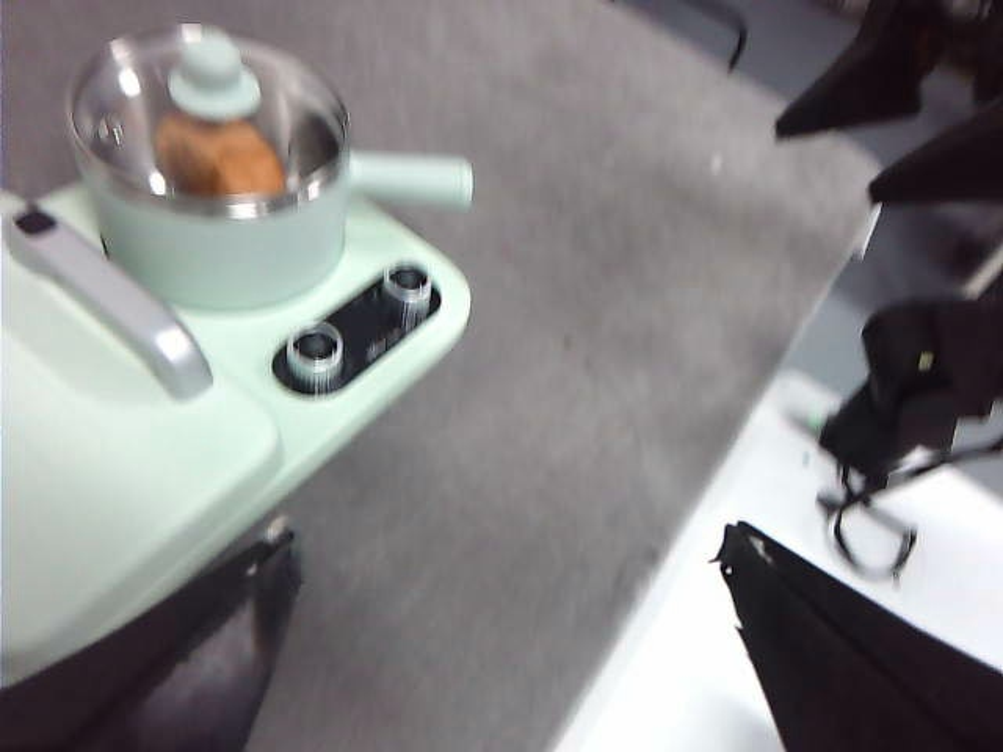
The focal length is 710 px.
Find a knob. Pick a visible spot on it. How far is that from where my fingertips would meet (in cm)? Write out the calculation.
Where the fingertips would meet: at (519, 547), depth ≈ 12.3 cm
Knob: at (315, 351), depth ≈ 43.3 cm
Ahead = object depth − fingertip depth = 43.3 − 12.3 = 31.0 cm
Right of the fingertips ≈ -12.1 cm
Down from the fingertips ≈ -4.5 cm
Straight-line distance = √(ahead² + right² + down²) = √(31.0² + (-12.1)² + (-4.5)²) = 33.6 cm
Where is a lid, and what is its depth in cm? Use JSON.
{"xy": [210, 77], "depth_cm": 39.1}
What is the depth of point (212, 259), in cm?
41.0
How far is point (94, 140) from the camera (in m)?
0.399
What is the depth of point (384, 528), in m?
0.453
